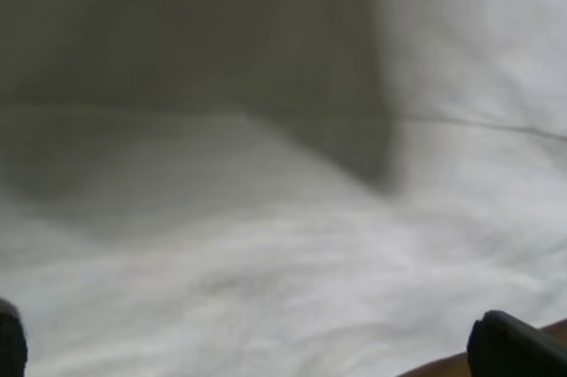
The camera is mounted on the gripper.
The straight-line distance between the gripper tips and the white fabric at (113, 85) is 5.5 centimetres.
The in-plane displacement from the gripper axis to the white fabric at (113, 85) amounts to 2.4 centimetres left and 4.8 centimetres up.
